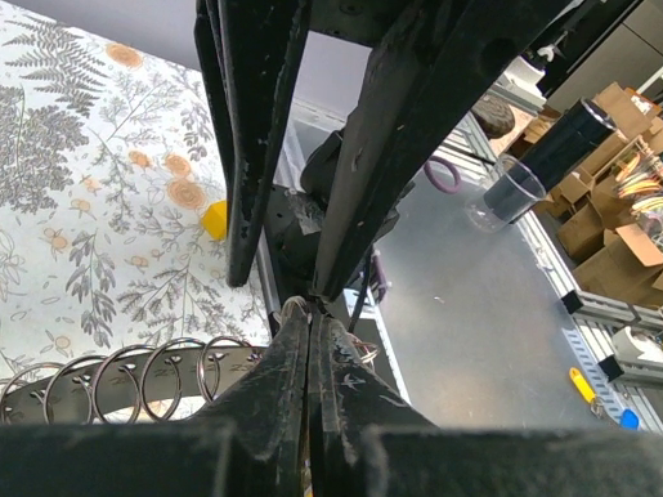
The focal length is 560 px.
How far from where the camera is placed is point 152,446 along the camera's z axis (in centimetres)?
3.2

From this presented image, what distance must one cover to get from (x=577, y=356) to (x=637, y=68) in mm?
4068

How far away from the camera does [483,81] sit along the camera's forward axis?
117 millimetres

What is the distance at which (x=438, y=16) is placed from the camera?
11.4cm

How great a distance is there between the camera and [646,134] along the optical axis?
143.17 inches

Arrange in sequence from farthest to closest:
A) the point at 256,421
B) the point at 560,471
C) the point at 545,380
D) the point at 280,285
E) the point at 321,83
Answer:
1. the point at 321,83
2. the point at 545,380
3. the point at 280,285
4. the point at 256,421
5. the point at 560,471

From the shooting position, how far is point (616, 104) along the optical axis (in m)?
3.64

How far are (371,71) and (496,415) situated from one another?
1.642 feet

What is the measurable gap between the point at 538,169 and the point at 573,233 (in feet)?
8.86

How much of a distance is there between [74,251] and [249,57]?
1.196 ft

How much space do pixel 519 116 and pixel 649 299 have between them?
1523 millimetres

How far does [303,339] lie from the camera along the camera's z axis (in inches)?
4.82

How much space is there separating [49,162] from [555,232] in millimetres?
3342

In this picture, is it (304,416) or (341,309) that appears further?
(341,309)

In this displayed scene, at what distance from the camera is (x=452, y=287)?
685 millimetres

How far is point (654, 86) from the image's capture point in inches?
160.36

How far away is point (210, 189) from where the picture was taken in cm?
55.9

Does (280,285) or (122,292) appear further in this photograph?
(280,285)

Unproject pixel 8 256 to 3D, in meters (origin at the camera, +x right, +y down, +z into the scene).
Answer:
(-0.231, 0.006, 0.390)

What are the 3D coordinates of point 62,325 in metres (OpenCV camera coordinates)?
(-0.187, 0.053, 0.380)

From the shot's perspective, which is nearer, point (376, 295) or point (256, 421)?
point (256, 421)

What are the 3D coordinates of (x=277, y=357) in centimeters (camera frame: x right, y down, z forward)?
(-1.1, 2.2, 11.0)

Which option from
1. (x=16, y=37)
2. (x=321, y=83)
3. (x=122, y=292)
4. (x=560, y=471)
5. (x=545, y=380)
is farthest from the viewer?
(x=321, y=83)
